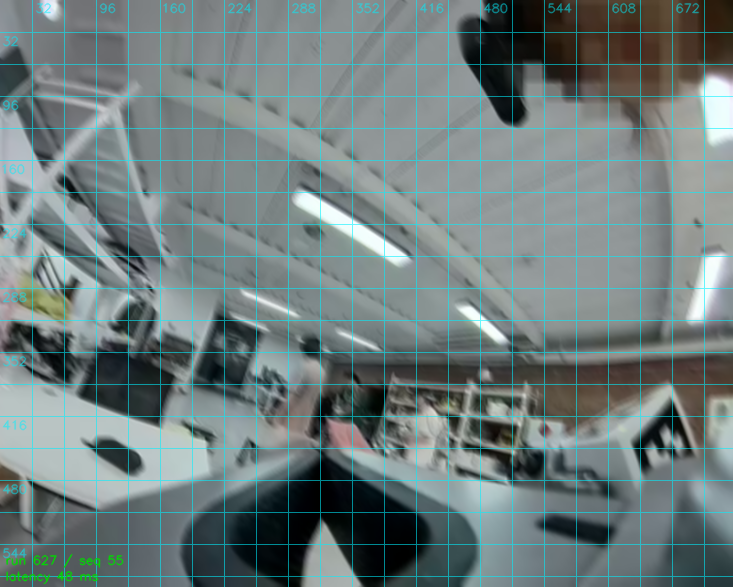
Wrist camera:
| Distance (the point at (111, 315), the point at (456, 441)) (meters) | 5.21 |
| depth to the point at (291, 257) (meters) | 3.53 |
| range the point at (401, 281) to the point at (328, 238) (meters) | 1.21 |
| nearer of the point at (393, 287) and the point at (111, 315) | point at (111, 315) |
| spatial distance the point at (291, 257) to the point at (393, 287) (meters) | 1.61 |
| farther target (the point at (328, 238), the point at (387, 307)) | point at (387, 307) |
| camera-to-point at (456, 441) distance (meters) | 3.65 |
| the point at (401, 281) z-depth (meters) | 3.52 |
